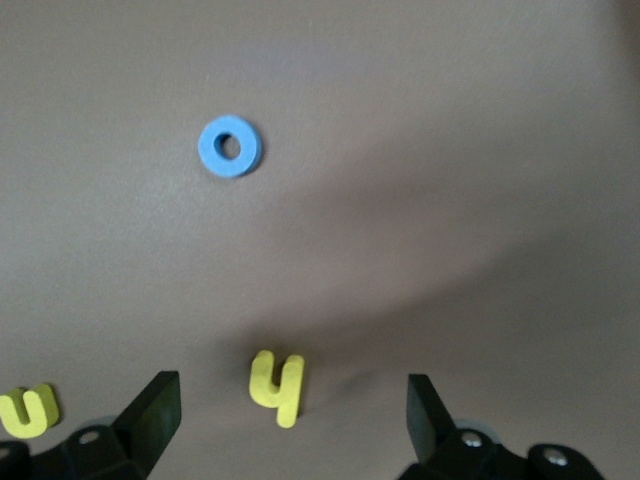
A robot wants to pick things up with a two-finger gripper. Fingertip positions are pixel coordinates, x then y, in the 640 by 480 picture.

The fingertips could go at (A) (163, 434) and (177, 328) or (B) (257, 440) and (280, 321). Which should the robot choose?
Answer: B

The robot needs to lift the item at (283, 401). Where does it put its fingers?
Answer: [[230, 377], [324, 394]]

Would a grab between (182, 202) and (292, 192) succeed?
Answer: No

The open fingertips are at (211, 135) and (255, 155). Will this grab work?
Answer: No

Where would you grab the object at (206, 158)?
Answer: [[220, 201], [244, 93]]

